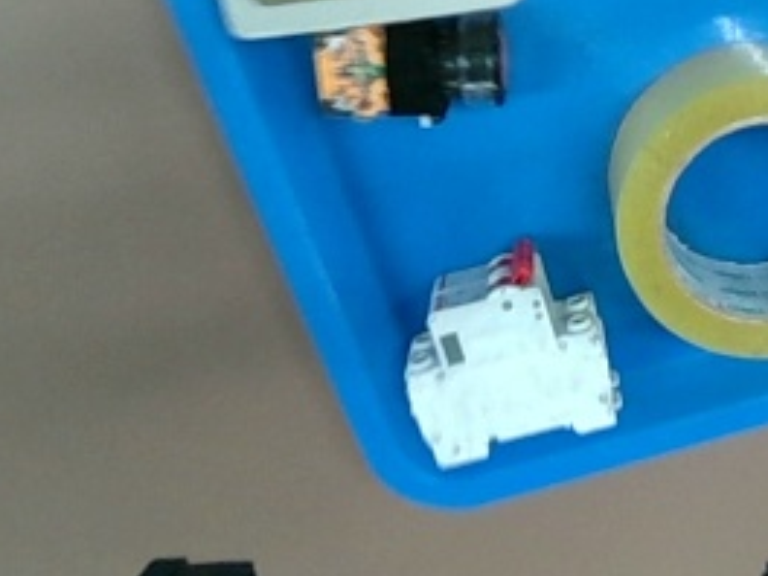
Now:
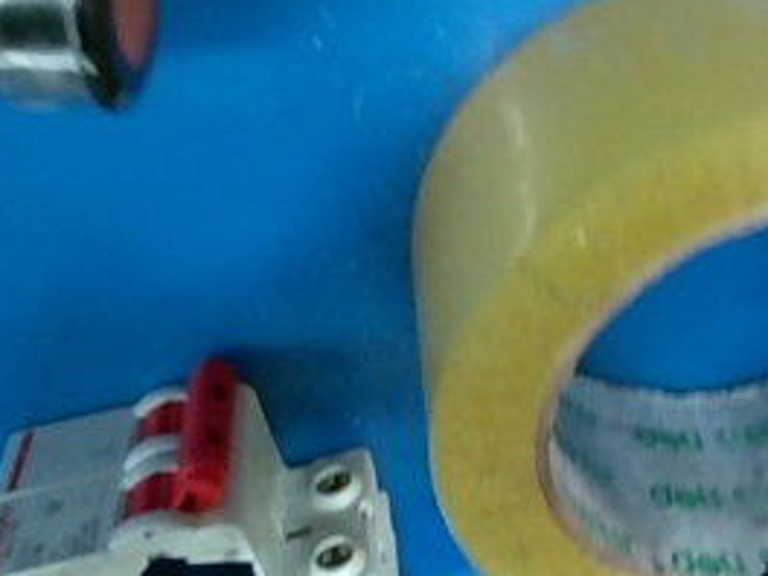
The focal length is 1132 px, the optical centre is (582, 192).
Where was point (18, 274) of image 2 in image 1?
[445, 196]
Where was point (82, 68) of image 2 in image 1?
[493, 87]
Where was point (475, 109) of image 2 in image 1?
[632, 112]
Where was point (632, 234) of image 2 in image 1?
[687, 134]
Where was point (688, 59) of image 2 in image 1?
[709, 75]
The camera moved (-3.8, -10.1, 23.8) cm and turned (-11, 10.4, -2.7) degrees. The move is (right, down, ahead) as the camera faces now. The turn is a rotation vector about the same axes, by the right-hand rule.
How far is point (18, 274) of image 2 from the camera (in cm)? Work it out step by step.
Match in image 1: (445, 196)
Lens distortion: small
Corrected for the turn = (445, 196) rotated by (11, -10.4, 2.7) degrees = (229, -41)
Parallax in y = -41 - 274 = -315 px
Pixels from centre = -41 - 192 = -233 px
Depth = (focal length * move down - pixels from centre * move ahead) / parallax = (1132 * (-10.1) - (-233) * 23.8) / (-315) = (-11433.2 - (-5545.4)) / (-315) = -5887.8 / (-315) = 18.7 cm
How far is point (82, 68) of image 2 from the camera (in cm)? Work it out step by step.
Match in image 1: (493, 87)
Lens distortion: small
Corrected for the turn = (493, 87) rotated by (11, -10.4, 2.7) degrees = (284, -156)
Parallax in y = -156 - 68 = -224 px
Pixels from centre = -156 - 192 = -348 px
Depth = (focal length * move down - pixels from centre * move ahead) / parallax = (1132 * (-10.1) - (-348) * 23.8) / (-224) = (-11433.2 - (-8282.4)) / (-224) = -3150.8 / (-224) = 14.1 cm
